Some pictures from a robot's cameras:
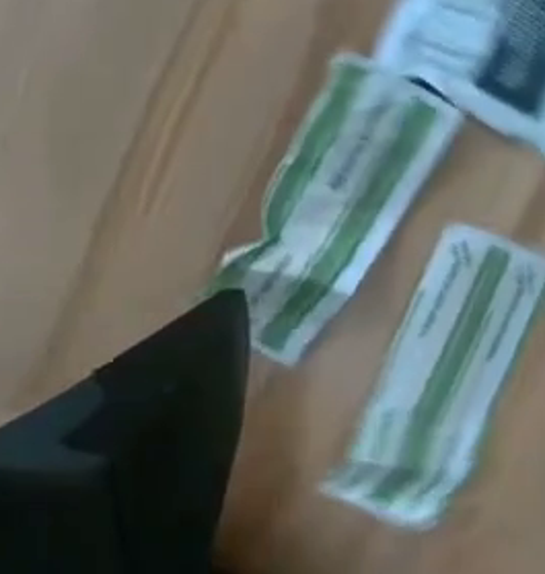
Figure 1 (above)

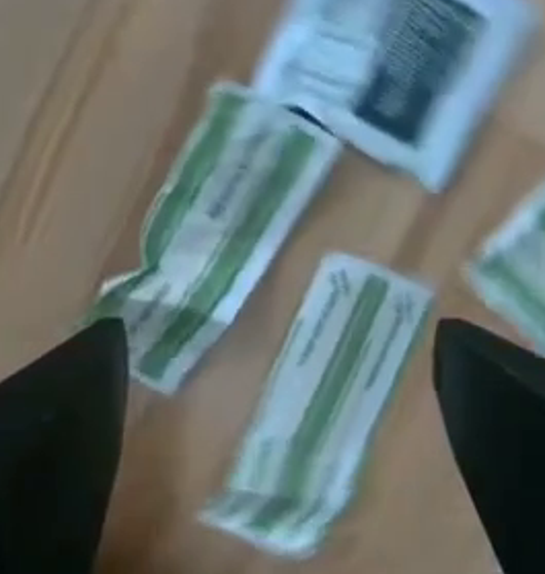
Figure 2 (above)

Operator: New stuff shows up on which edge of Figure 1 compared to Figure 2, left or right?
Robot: left
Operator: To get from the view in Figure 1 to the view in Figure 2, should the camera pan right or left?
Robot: right
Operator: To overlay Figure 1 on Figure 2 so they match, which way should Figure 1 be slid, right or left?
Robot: left
